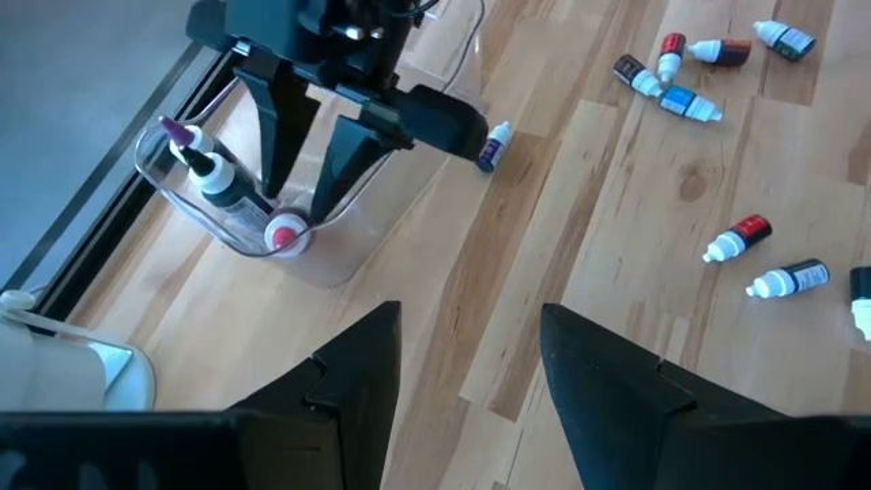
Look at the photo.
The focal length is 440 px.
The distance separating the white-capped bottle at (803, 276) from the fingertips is 29.8 centimetres.
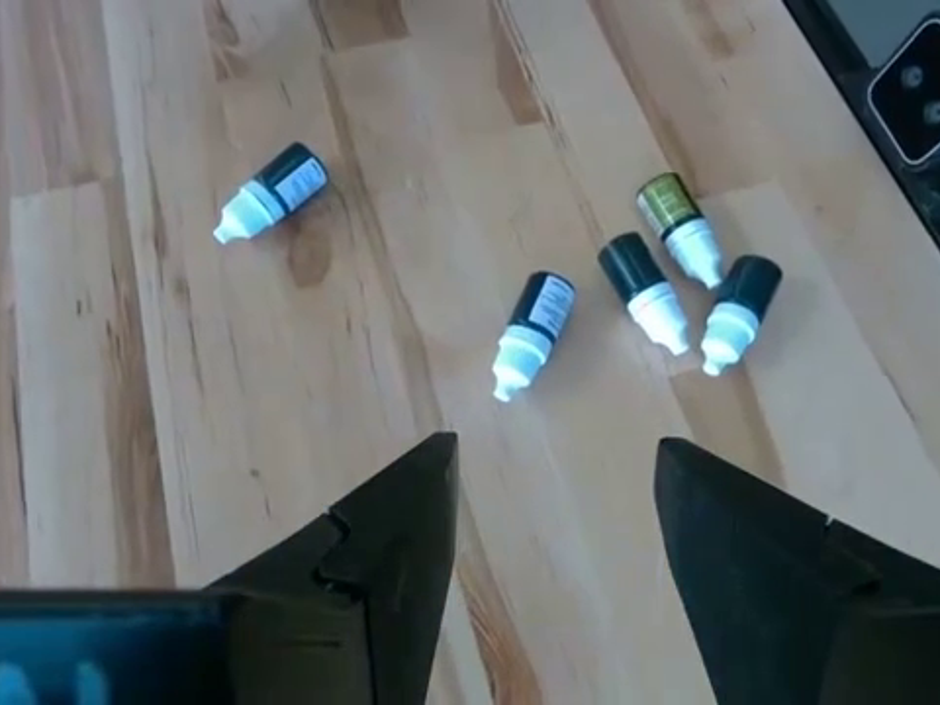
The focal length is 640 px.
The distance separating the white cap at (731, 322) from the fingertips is 14.4 centimetres.
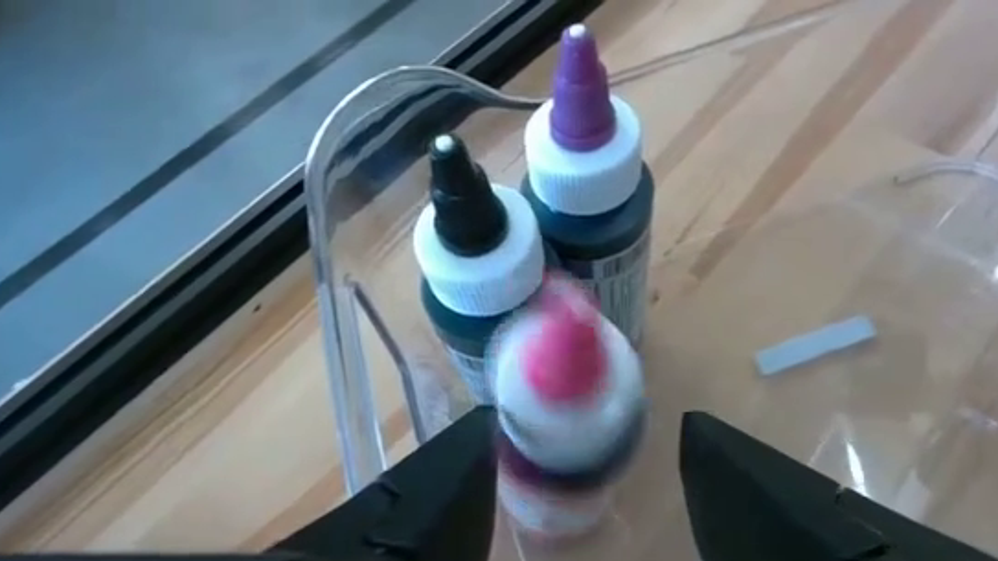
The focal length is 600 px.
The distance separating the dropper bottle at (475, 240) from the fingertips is 4.5 centimetres.
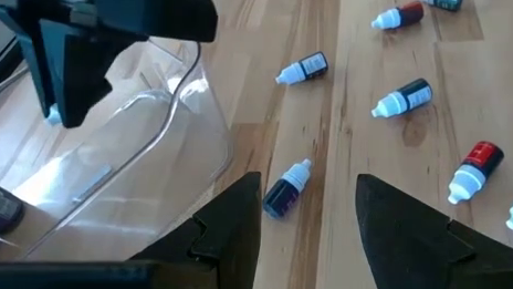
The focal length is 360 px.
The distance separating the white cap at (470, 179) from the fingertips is 16.4 centimetres.
